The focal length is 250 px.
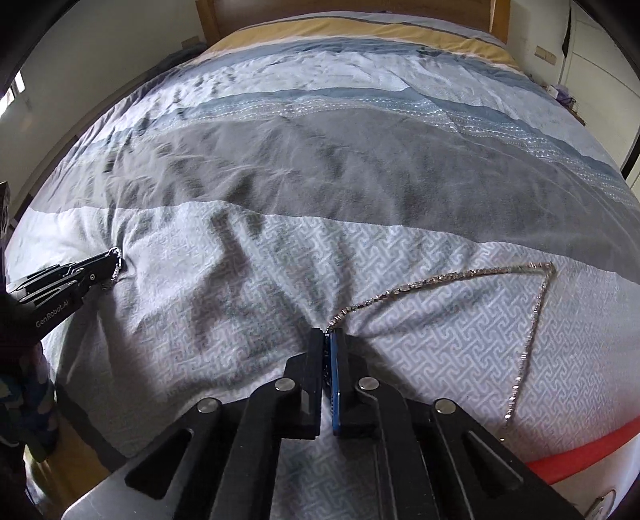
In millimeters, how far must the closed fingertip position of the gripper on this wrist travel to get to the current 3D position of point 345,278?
36

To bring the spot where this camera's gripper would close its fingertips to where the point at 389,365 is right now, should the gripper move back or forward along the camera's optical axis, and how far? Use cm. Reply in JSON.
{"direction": "back", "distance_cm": 3.2}

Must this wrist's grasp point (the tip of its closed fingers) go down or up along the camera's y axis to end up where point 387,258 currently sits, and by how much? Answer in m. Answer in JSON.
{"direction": "up", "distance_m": 0.043}

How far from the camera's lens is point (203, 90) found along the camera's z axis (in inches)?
14.17

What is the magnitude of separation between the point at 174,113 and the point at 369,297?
46.3 centimetres

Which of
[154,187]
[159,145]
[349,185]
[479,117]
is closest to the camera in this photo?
[349,185]

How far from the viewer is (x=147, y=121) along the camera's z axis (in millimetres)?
330

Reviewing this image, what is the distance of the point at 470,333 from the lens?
98 millimetres

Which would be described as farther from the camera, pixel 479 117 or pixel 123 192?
pixel 479 117

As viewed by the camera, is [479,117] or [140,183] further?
[479,117]

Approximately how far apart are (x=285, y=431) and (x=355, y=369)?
0.115ft

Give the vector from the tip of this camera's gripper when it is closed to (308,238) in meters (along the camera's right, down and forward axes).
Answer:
(-0.011, -0.055, 0.005)

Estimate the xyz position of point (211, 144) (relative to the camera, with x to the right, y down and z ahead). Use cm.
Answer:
(-11.7, -13.0, 20.7)

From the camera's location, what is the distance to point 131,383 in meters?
0.100

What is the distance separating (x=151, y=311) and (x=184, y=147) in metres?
0.195

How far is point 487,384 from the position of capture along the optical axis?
0.085 meters

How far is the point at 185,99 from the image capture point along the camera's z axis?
351 mm

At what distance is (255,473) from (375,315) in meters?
0.083

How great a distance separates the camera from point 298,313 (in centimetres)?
11.5

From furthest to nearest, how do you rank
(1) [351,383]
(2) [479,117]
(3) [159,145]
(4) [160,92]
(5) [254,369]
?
(4) [160,92], (3) [159,145], (2) [479,117], (5) [254,369], (1) [351,383]

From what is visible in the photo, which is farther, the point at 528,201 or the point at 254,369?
the point at 528,201

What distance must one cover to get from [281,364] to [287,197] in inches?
3.97

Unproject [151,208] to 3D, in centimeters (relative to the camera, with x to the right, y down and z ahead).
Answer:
(-14.8, -5.4, 16.6)

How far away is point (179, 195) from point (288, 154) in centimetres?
9.5

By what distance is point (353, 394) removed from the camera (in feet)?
0.244

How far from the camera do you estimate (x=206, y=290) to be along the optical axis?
0.405 feet

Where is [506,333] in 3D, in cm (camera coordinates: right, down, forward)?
(8.8, 2.9, 9.4)
